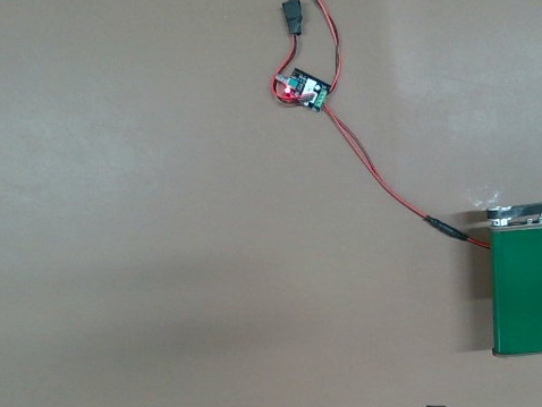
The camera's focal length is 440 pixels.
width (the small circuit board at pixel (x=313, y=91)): 3 cm
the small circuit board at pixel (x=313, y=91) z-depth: 53 cm
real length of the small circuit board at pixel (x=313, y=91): 5 cm
